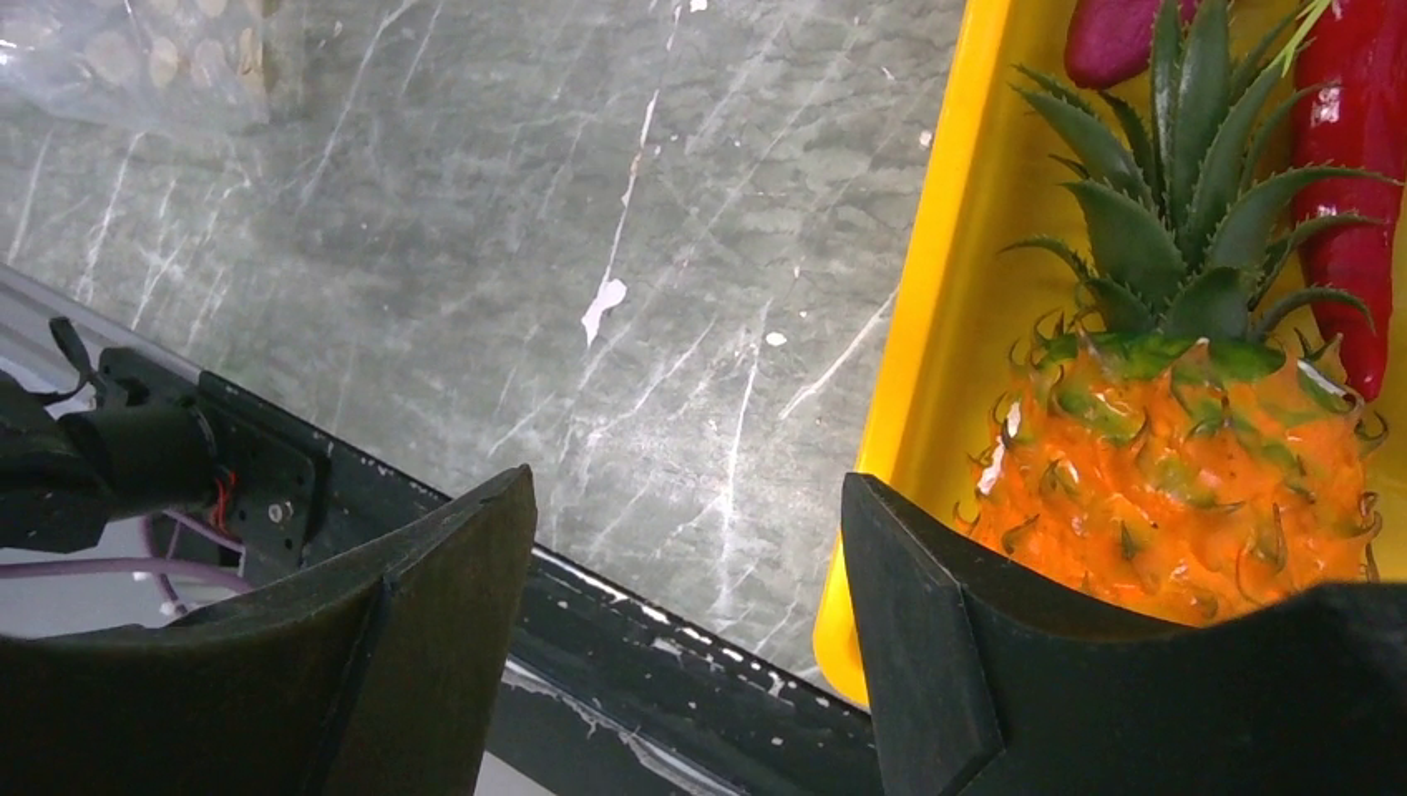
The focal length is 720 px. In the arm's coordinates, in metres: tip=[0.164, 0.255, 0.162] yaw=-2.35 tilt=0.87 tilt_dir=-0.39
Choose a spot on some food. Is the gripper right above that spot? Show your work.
Food: pixel (1175, 496)
Going straight down, the gripper lands at: (859, 412)
Error right in the image: about 0.095 m
Error up in the image: about -0.006 m
Image right, in the arm's axes = (cos(yaw), sin(yaw)) = (cos(-2.35), sin(-2.35)) = (-0.703, -0.711)
Image up, in the arm's axes = (-sin(yaw), cos(yaw)) = (0.711, -0.703)
Move = error right * image right + error up * image up = 0.095 * (-0.703, -0.711) + (-0.006) * (0.711, -0.703) = (-0.071, -0.063) m
Goal = tip + move = (0.164, 0.255) + (-0.071, -0.063) = (0.093, 0.192) m
Length of the move = sqrt((-0.071)^2 + (-0.063)^2) = 0.095 m
Lined up (within 0.02 m)? 0.095 >= 0.02, so no
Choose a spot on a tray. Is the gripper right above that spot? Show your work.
Tray: pixel (974, 294)
Going straight down, the gripper lands at: (859, 412)
Error right in the image: about 0.043 m
Error up in the image: about 0.044 m
Image right, in the arm's axes = (cos(yaw), sin(yaw)) = (cos(-2.35), sin(-2.35)) = (-0.703, -0.711)
Image up, in the arm's axes = (-sin(yaw), cos(yaw)) = (0.711, -0.703)
Move = error right * image right + error up * image up = 0.043 * (-0.703, -0.711) + 0.044 * (0.711, -0.703) = (0.001, -0.062) m
Goal = tip + move = (0.164, 0.255) + (0.001, -0.062) = (0.165, 0.193) m
Length of the move = sqrt(0.001^2 + (-0.062)^2) = 0.062 m
Lined up (within 0.02 m)? 0.062 >= 0.02, so no
